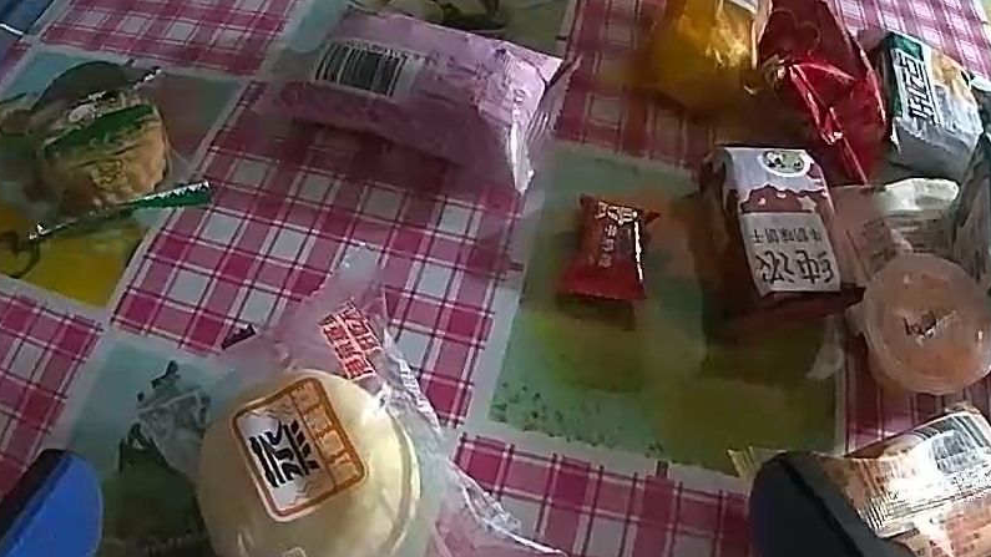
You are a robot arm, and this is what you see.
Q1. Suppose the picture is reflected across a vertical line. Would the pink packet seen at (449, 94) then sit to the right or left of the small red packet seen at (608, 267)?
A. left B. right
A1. B. right

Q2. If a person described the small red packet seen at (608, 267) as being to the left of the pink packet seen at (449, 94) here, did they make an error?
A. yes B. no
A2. A. yes

